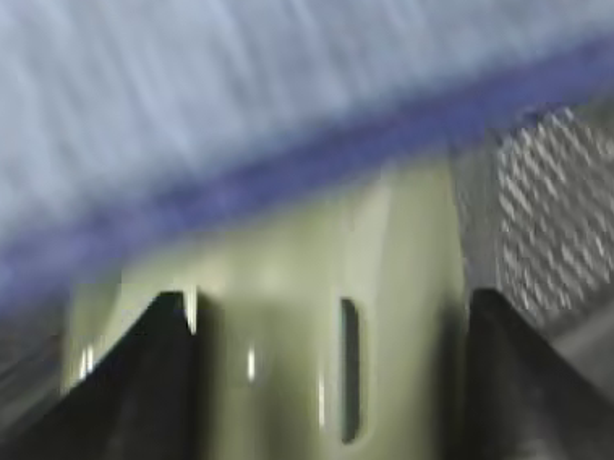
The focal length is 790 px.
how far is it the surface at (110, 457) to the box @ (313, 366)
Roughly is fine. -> About 1 inch.
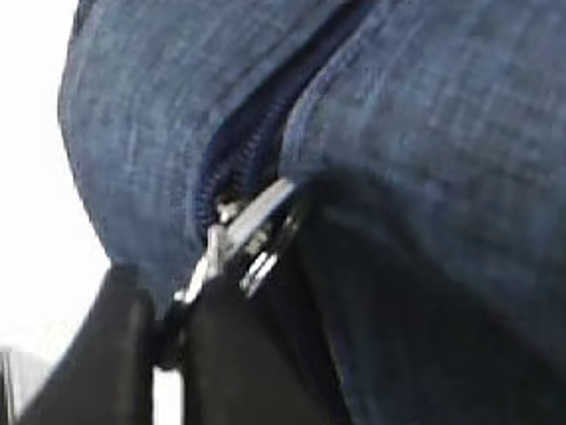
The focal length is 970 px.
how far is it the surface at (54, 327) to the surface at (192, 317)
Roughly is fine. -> About 17 inches.
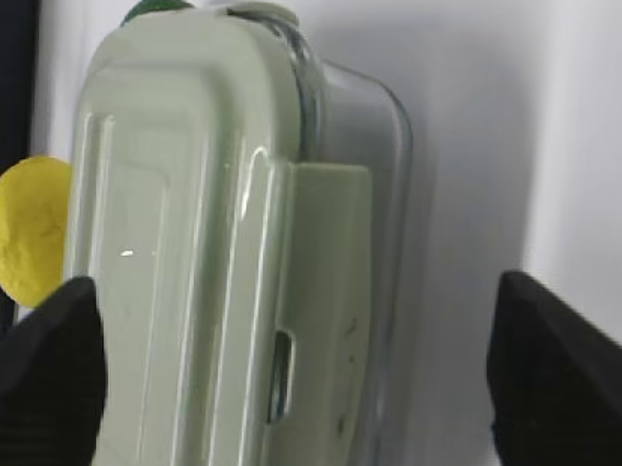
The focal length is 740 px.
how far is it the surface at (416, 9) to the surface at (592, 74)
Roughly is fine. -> About 2 inches.
